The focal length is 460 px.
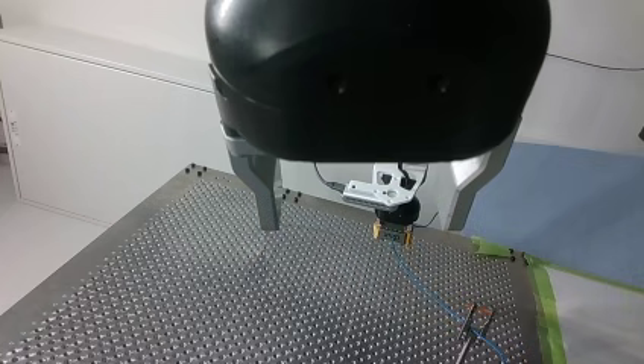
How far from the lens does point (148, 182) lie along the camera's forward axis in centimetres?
176.3

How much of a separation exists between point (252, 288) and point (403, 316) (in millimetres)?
262

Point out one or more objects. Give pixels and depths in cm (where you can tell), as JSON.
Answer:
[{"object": "perforated table", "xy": [151, 288], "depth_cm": 74.4}, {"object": "thin post", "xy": [465, 348]}]

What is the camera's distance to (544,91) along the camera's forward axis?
145.2 cm

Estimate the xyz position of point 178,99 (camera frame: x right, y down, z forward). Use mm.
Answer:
(-501, -328, 1559)

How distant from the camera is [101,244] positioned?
815 millimetres

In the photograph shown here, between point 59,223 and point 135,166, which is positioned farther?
point 59,223

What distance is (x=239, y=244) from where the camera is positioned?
886 millimetres

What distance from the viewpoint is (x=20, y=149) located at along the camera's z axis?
1838mm

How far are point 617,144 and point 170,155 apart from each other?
4.928ft

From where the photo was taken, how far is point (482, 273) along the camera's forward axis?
0.946m

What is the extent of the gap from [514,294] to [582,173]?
0.522 metres

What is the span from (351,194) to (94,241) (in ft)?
1.572

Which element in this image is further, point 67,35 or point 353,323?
point 67,35

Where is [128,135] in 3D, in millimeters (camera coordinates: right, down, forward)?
(-722, -221, 1682)

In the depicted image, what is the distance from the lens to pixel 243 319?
0.723 m

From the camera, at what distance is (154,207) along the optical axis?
3.091ft

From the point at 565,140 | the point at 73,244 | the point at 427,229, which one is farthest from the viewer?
the point at 73,244
